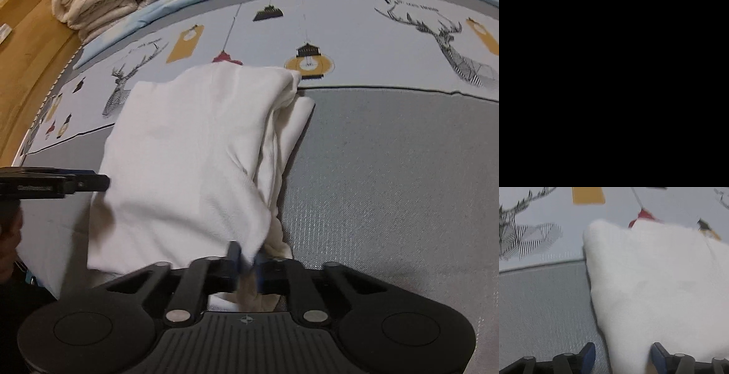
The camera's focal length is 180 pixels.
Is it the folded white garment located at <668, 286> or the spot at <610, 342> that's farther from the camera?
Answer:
the folded white garment located at <668, 286>
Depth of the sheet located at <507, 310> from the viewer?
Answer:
about 19.3 centimetres
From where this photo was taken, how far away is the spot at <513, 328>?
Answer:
about 18.4 centimetres
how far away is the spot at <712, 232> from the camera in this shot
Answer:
about 33.4 centimetres
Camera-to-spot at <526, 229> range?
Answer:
about 25.9 centimetres
